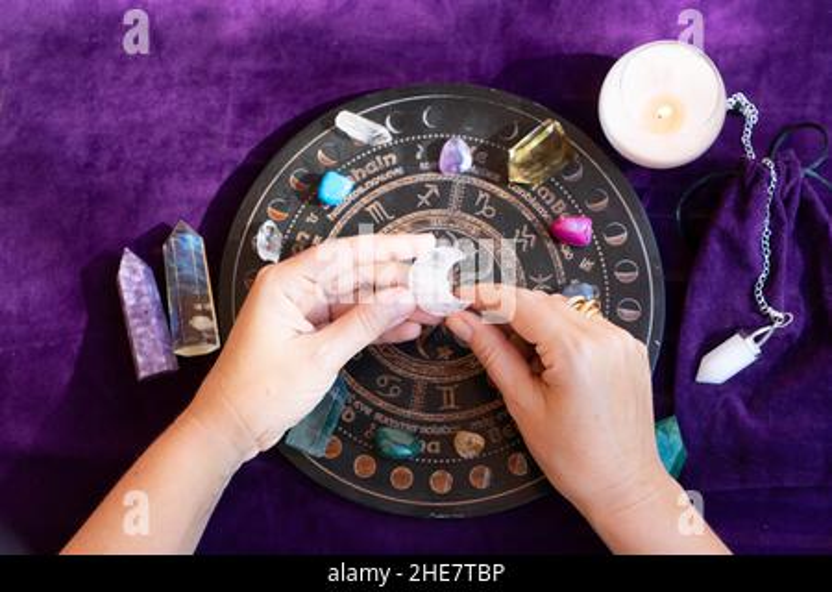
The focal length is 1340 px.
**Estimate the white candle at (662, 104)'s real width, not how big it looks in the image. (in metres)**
Somewhere near 0.085 m.

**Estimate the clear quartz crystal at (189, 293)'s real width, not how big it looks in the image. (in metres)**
Somewhere near 0.027 m.

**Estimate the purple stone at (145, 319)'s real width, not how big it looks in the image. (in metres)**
Somewhere near 0.026 m.

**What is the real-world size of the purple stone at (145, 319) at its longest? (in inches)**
3.4 in.

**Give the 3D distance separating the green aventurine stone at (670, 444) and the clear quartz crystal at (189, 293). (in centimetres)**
roughly 33.5 cm

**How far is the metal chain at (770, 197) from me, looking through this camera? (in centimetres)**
Depth: 88.3 cm.

